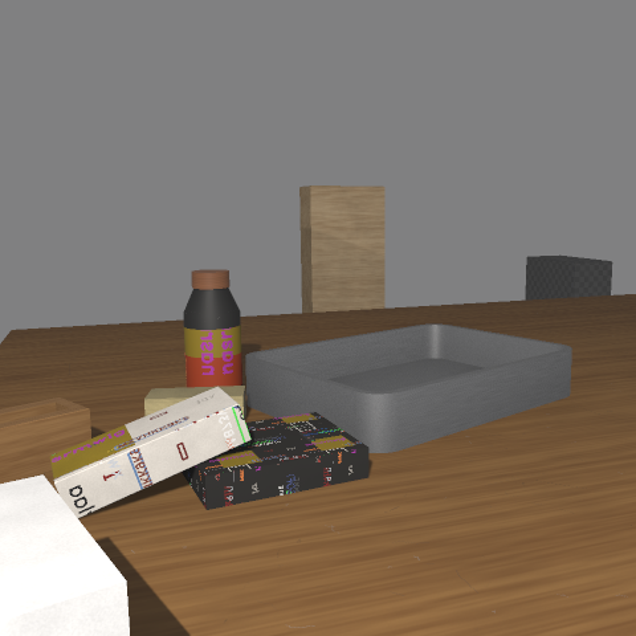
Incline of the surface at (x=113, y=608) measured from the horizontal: 90 degrees
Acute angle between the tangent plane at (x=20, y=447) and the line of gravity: 0 degrees
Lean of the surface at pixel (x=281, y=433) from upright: 90 degrees
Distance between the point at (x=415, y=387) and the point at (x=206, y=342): 18 cm
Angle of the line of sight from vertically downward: 81 degrees
